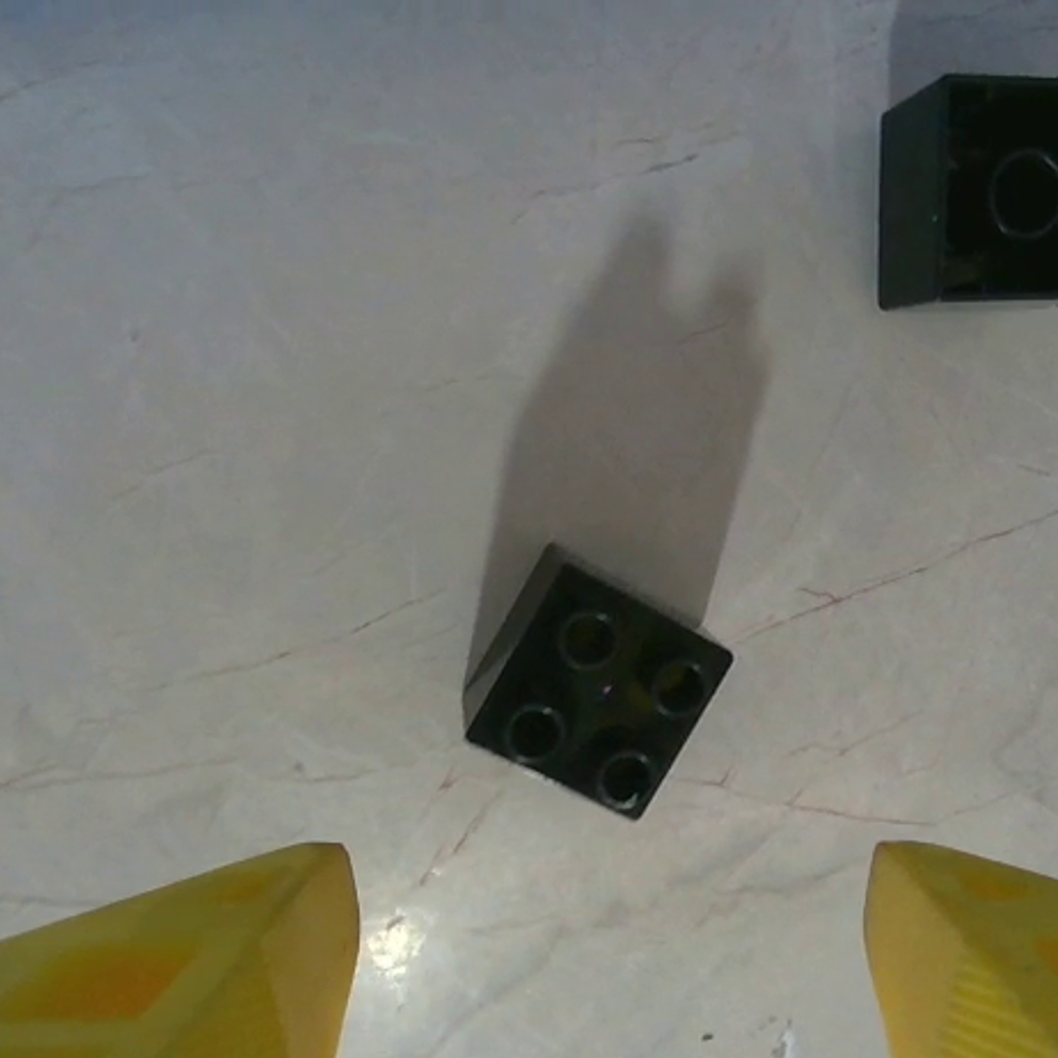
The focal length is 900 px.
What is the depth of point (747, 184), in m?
0.148
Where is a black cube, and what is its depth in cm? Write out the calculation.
Position in the image: (1006, 170)
Edges: (1004, 299), (1008, 76)
Size in the image = √((1008 - 1004)² + (299 - 76)²) = 223 px
Real size ≈ 3.1 cm
Distance = focal length × real size / size in the image = 900 × 3.1 / 223 = 12.5 cm
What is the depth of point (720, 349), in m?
0.152
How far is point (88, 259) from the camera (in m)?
0.133
